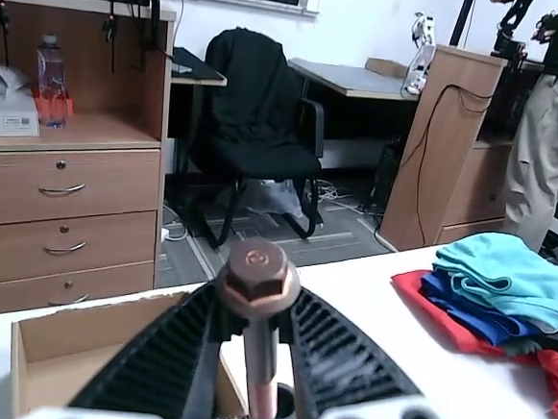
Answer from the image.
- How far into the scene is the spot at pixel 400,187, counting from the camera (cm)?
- Depth: 216.0 cm.
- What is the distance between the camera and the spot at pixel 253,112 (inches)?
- Looks like 78.5 in.
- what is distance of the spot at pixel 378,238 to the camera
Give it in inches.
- I'd say 88.5 in.
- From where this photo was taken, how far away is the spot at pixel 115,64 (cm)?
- It's about 126.8 cm away.
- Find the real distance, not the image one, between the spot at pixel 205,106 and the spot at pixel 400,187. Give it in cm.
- About 102.5 cm, straight-line.
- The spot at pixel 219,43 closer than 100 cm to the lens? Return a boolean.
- false
